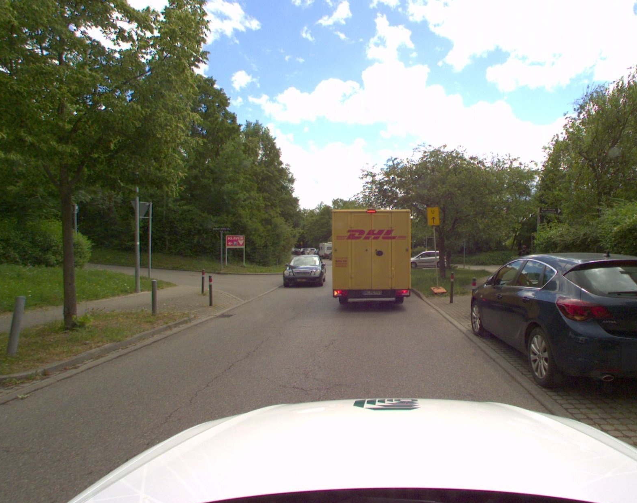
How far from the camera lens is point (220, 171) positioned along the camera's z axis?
2836 cm

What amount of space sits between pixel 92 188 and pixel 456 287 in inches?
423

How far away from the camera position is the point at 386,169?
59.7 ft

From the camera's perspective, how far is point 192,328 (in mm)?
8594

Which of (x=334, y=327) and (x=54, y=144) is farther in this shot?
(x=334, y=327)

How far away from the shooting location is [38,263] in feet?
51.9

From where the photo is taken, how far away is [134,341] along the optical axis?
289 inches

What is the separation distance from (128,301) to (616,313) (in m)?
11.9

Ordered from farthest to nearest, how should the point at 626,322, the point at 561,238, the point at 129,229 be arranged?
the point at 129,229
the point at 561,238
the point at 626,322

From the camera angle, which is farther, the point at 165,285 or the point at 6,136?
the point at 165,285

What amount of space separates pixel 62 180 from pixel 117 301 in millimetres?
5377

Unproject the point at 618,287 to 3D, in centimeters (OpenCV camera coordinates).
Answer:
(317, 38, 369)

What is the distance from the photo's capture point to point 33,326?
26.1ft

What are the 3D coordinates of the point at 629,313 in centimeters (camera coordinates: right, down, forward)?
(302, 60, 338)

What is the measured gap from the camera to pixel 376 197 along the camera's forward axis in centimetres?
1953

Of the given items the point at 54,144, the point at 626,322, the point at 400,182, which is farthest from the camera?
the point at 400,182

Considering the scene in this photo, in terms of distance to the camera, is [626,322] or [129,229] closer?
[626,322]

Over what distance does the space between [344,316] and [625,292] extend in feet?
20.9

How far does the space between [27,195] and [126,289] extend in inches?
241

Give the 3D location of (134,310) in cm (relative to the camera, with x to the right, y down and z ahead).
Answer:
(-416, 135, 1001)

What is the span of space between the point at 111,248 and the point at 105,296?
16725 millimetres

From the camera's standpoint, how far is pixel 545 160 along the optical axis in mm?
18391

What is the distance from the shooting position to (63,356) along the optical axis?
602cm
